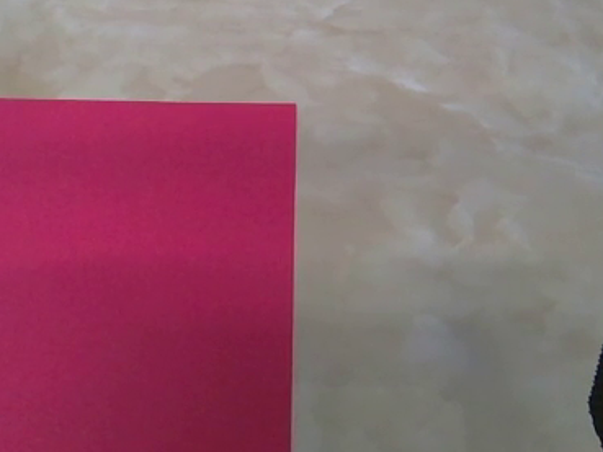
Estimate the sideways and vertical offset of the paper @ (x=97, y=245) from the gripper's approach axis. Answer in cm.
5.9 cm to the left / 4.7 cm down

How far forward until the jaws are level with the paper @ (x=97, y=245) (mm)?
About 99 mm

